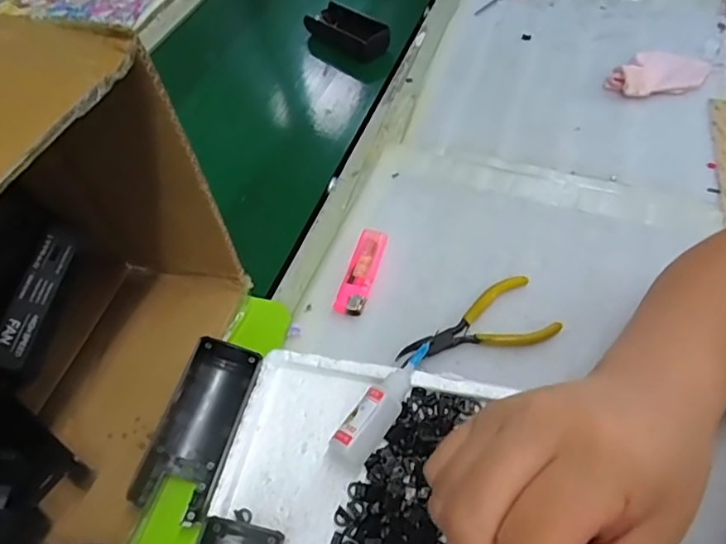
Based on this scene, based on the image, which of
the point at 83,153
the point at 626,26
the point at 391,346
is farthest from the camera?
the point at 626,26

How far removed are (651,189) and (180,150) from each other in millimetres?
388

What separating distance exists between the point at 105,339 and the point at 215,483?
15.8 cm

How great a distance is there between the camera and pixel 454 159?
510 millimetres

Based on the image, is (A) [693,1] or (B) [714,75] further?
(A) [693,1]

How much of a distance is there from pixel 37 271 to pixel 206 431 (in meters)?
0.161

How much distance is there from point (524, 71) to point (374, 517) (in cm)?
47.7

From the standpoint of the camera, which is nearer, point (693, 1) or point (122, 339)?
point (122, 339)

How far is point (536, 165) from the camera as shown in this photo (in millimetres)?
496

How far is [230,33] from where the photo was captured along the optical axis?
1052mm

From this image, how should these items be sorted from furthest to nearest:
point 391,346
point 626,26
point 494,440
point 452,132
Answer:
point 626,26, point 452,132, point 391,346, point 494,440

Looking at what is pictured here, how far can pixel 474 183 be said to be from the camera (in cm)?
49.0

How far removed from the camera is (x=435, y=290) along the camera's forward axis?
42.2 centimetres

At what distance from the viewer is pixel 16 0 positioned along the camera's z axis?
740mm

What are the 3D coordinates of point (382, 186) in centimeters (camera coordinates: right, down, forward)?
(1.7, -7.8, 49.6)

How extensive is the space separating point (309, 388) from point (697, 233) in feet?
1.102

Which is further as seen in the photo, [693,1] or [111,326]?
[693,1]

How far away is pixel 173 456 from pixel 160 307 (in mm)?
126

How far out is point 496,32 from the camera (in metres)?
0.624

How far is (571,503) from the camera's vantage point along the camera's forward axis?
0.172m

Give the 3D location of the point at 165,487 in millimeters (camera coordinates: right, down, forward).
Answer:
(-121, 132, 334)

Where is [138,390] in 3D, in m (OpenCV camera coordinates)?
(-0.156, 0.083, 0.381)

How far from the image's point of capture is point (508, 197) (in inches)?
18.79
